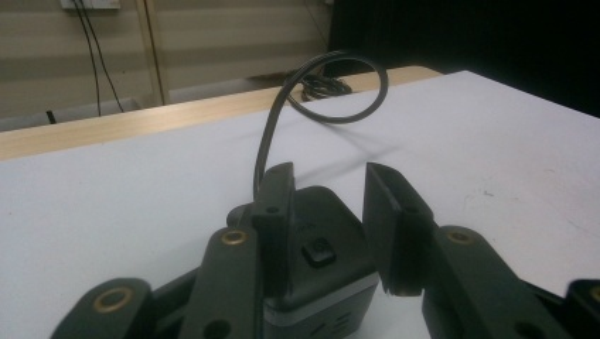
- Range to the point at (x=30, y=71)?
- About 1.052 m.
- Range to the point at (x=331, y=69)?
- About 1.389 m.
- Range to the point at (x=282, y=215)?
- About 0.077 m.
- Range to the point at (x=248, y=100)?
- About 0.423 m.
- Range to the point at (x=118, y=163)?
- About 0.261 m.
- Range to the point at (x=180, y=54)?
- About 1.338 m.
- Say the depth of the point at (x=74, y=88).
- Somewhere near 1.154 m.
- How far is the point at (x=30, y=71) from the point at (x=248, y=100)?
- About 1.092 m, straight-line.
